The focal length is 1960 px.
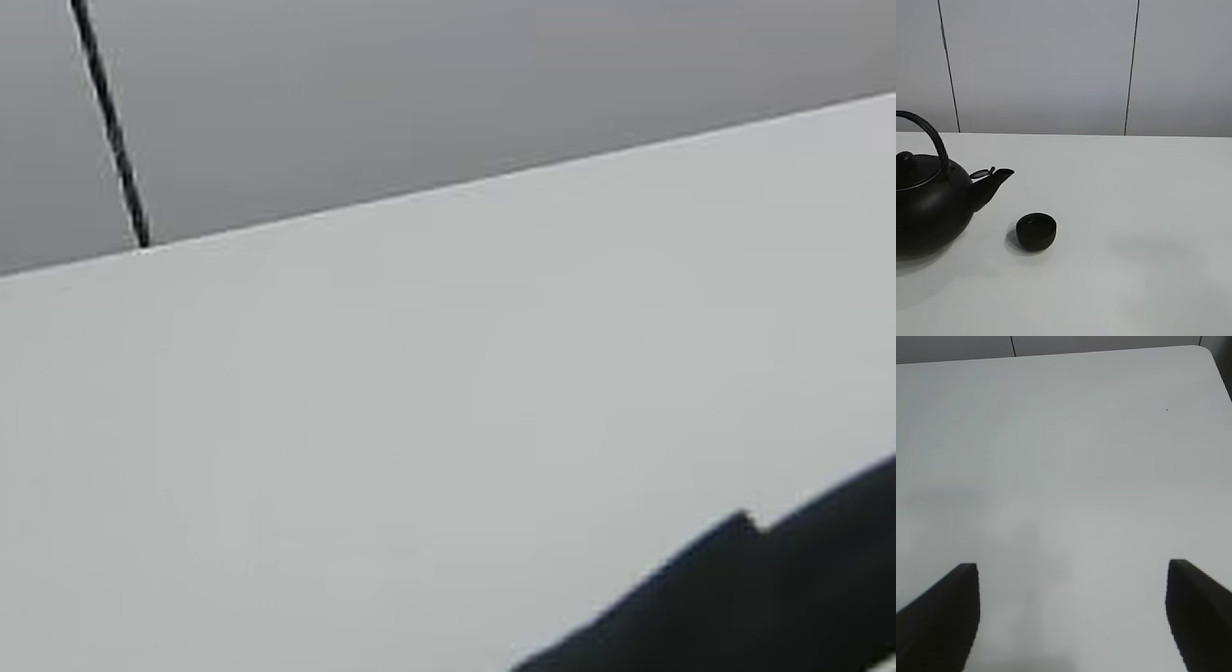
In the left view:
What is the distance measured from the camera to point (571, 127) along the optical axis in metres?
0.610

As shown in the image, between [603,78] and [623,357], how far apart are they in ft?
0.606

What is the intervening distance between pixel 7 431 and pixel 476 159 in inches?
8.40

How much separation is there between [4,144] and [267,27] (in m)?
0.081

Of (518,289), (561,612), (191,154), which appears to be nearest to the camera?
(561,612)

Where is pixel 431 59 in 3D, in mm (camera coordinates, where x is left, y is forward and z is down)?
(5, 584, -81)

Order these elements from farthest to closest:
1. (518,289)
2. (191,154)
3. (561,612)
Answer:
(191,154) > (518,289) > (561,612)

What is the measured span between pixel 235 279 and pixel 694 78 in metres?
0.195

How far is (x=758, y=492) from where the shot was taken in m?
0.396

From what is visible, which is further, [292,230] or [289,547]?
[292,230]

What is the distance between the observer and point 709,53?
1.990 feet

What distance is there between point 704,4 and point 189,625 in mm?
294

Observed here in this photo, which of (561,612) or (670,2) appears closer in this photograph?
(561,612)

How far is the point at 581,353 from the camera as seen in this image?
1.442 feet

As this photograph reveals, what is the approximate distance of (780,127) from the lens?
0.508m

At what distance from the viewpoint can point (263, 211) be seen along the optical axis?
602 millimetres

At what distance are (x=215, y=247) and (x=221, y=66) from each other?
9.6 cm

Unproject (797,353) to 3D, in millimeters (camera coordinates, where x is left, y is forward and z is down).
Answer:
(-77, 431, 4)

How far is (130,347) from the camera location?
46.0cm

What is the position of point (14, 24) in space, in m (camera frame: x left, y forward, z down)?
(0.116, 0.546, -0.083)

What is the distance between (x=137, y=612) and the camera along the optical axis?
0.388 metres

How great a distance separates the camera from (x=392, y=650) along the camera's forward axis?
1.217ft
